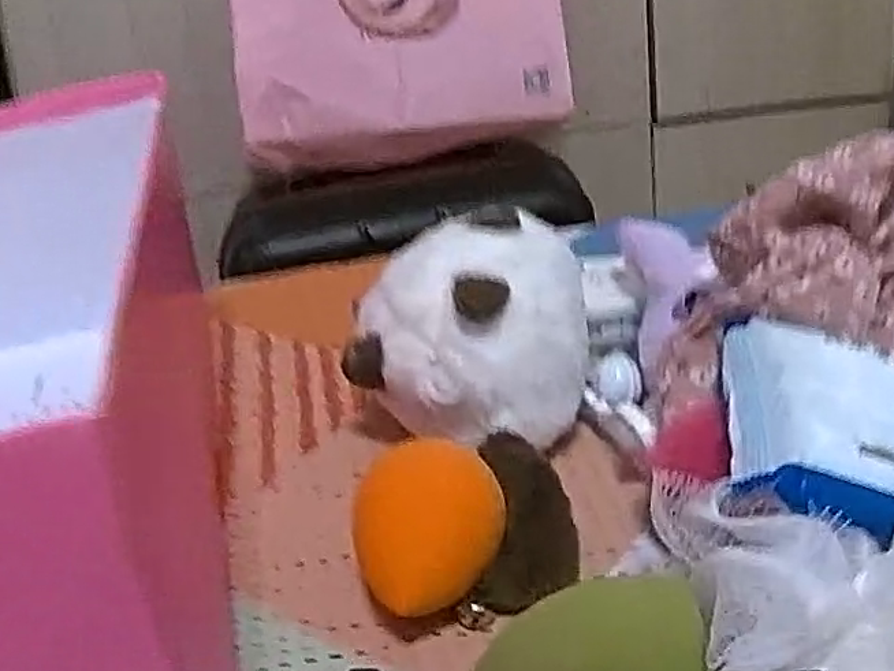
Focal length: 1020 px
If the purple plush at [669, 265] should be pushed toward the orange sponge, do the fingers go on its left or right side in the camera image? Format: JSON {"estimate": "right"}
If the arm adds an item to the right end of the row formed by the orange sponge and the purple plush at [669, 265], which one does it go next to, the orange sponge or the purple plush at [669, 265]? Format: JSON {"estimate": "the purple plush"}
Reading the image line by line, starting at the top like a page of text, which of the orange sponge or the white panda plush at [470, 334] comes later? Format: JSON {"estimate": "the orange sponge"}
